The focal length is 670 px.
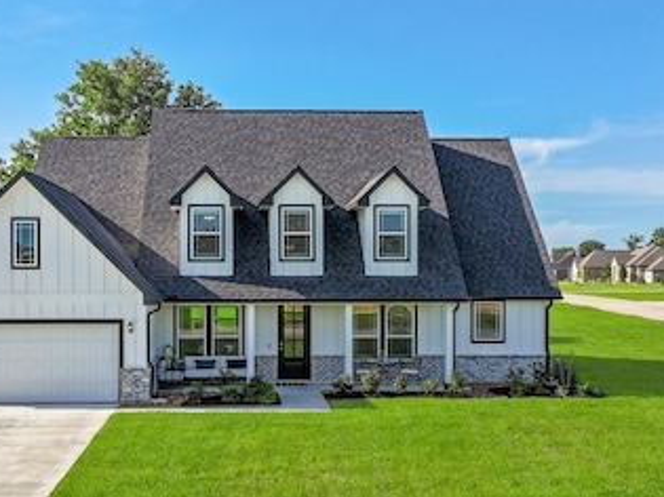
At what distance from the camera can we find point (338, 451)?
12.0 metres

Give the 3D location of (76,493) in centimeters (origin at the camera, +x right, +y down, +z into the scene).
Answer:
(-377, 362, 938)

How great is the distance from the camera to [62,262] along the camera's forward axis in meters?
16.1

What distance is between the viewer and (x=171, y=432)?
42.3 feet

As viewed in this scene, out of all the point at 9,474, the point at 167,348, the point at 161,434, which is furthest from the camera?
the point at 167,348

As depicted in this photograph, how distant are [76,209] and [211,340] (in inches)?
204

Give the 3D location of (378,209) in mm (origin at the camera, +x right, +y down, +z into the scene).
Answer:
(1238, -1070, 19011)

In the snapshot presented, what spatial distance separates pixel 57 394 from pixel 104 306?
2566 millimetres

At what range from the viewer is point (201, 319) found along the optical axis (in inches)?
735

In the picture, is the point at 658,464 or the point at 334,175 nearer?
the point at 658,464

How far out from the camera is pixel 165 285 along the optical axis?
17997 millimetres

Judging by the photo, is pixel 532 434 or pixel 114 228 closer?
pixel 532 434

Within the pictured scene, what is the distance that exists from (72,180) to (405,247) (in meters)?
11.0

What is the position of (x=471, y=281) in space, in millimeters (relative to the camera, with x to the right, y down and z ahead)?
(3996, 986, 19963)

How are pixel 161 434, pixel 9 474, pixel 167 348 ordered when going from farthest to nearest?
1. pixel 167 348
2. pixel 161 434
3. pixel 9 474

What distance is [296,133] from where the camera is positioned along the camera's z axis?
22.1 metres

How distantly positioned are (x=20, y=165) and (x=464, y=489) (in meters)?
33.5

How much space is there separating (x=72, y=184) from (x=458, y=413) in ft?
45.9

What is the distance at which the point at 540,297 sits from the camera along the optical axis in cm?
1986

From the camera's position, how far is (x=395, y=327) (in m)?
19.3

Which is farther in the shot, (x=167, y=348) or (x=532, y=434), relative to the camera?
(x=167, y=348)

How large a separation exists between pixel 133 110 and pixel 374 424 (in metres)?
28.7

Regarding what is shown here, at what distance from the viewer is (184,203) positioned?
18283 mm
